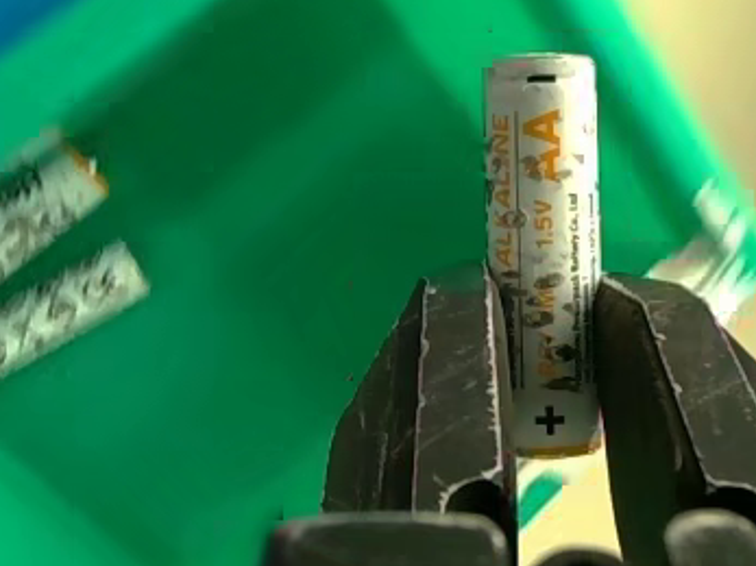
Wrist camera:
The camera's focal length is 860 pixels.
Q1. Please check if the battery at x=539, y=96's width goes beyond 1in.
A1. no

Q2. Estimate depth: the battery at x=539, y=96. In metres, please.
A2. 0.103m

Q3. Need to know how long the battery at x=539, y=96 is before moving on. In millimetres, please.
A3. 49mm

